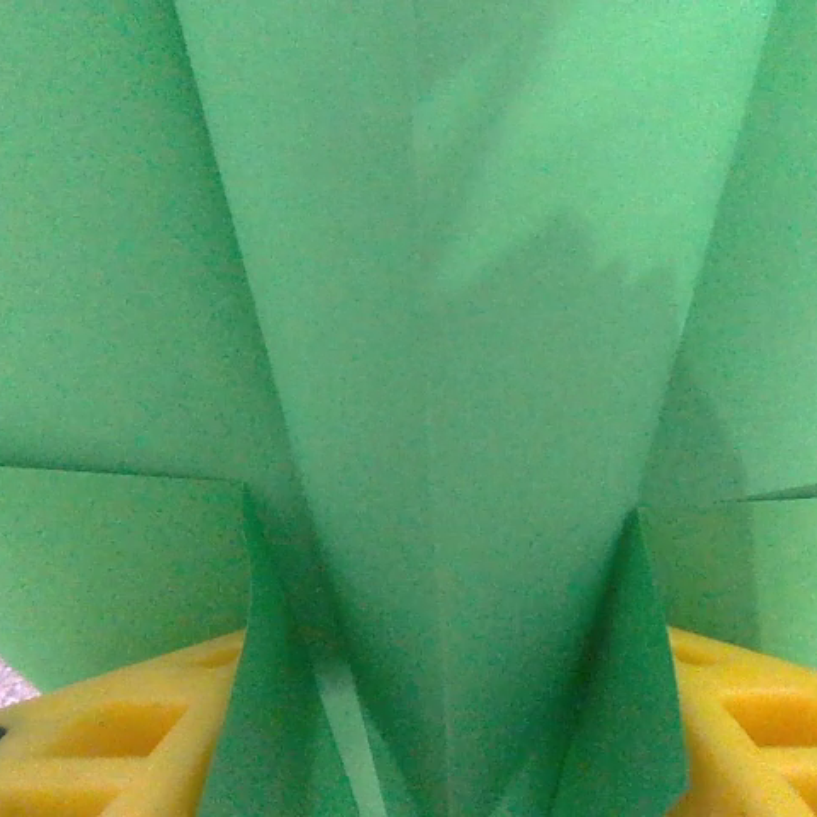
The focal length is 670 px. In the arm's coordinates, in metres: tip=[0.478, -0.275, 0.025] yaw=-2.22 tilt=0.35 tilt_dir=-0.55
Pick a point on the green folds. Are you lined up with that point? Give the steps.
Green folds: at (451, 341)
Where the gripper would land: (451, 660)
Gap right in the image: about 0.002 m
Gap up in the image: about 0.044 m
Image right, in the arm's axes = (cos(yaw), sin(yaw)) = (cos(-2.22), sin(-2.22)) = (-0.605, -0.797)
Image up, in the arm's axes = (-sin(yaw), cos(yaw)) = (0.797, -0.605)
Move = gap right * image right + gap up * image up = 0.002 * (-0.605, -0.797) + 0.044 * (0.797, -0.605) = (0.034, -0.028) m
New position = tip + move = (0.478, -0.275) + (0.034, -0.028) = (0.512, -0.303) m
Distance to move = sqrt(0.034^2 + (-0.028)^2) = 0.044 m
Lined up (within 0.02 m)? 0.044 >= 0.02, so no
